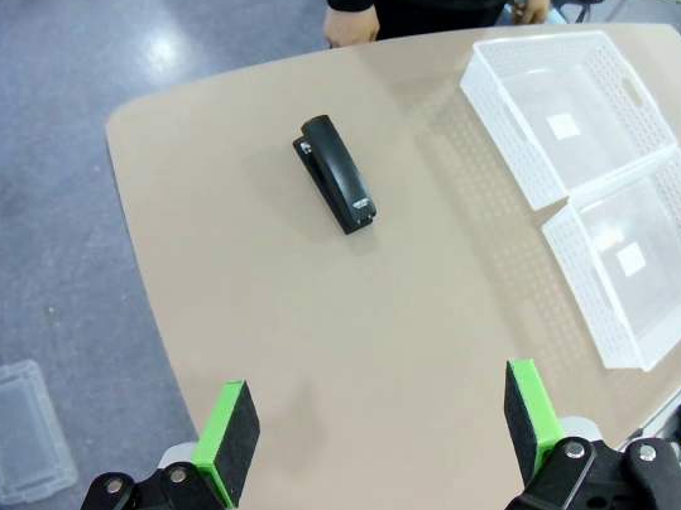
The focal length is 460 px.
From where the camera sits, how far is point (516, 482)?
424 mm

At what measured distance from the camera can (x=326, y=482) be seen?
1.289 feet

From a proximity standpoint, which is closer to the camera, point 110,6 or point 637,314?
point 637,314

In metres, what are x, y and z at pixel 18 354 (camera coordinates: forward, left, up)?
(1.150, 0.996, -0.308)

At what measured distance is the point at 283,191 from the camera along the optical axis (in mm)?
471

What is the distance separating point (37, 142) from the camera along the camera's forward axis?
1.37m

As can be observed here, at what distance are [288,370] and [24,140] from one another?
154.6 centimetres

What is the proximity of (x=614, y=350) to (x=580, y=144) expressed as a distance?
0.966 feet

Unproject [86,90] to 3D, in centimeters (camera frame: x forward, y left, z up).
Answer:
(146.0, 95.1, 61.9)

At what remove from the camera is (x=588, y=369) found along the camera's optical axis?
48.0cm

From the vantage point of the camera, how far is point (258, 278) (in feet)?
1.44

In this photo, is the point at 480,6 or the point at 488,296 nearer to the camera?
the point at 488,296

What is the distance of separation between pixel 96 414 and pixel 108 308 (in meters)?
0.32

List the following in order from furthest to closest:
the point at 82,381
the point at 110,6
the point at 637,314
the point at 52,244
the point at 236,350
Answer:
the point at 110,6 → the point at 52,244 → the point at 82,381 → the point at 637,314 → the point at 236,350

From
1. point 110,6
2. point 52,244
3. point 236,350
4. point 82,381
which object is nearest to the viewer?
point 236,350

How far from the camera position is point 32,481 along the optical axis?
1026 millimetres

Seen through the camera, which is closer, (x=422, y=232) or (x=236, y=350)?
(x=236, y=350)

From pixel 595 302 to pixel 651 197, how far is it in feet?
0.85

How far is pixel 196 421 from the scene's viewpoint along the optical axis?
38.7 cm

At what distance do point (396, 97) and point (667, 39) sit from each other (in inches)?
30.26

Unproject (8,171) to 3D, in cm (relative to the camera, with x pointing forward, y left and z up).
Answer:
(131.8, 118.8, 30.1)

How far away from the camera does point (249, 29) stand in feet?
5.42

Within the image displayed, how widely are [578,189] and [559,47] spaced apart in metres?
0.26
